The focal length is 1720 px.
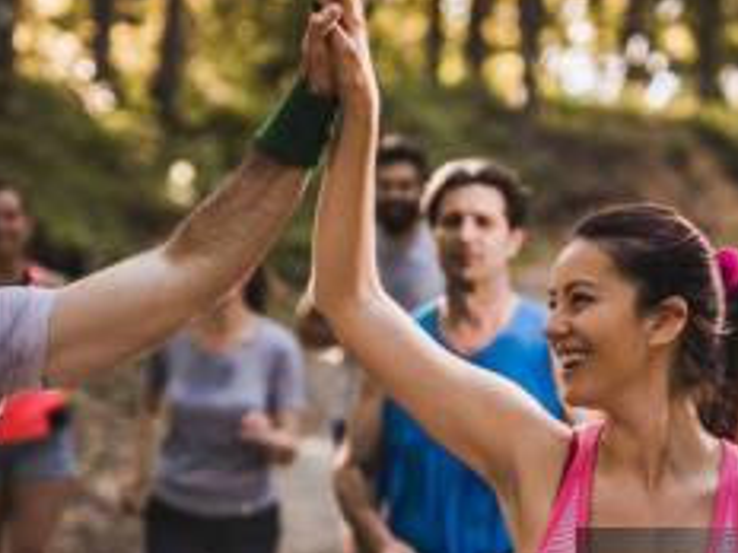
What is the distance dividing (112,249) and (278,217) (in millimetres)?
16929

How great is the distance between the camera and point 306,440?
17.3 metres

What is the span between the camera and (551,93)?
130 feet

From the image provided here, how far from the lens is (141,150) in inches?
913

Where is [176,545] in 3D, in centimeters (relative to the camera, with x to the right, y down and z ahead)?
(-84, 117, 745)

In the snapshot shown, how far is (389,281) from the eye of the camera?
8859 millimetres

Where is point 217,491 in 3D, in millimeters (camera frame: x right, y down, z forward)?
(-653, 928, 7382)

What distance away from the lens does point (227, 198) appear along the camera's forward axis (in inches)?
128

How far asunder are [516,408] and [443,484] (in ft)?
7.52

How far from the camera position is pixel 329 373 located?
19765 millimetres

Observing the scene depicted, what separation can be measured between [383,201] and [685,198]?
97.8 ft

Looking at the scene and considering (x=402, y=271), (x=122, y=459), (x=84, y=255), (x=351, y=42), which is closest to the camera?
(x=351, y=42)

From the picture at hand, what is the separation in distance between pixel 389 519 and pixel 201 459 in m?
1.85

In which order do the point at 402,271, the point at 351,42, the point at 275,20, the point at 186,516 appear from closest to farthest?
the point at 351,42 < the point at 186,516 < the point at 402,271 < the point at 275,20

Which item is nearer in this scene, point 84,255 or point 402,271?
point 402,271

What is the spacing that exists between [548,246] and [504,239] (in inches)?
1004

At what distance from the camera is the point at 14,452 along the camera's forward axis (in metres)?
8.11

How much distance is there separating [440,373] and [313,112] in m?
0.57

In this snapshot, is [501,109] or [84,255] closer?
[84,255]

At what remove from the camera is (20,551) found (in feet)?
26.3

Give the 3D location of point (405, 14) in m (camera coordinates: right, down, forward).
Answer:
(1.07, -7.61, 50.71)

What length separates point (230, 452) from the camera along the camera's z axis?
7444 millimetres
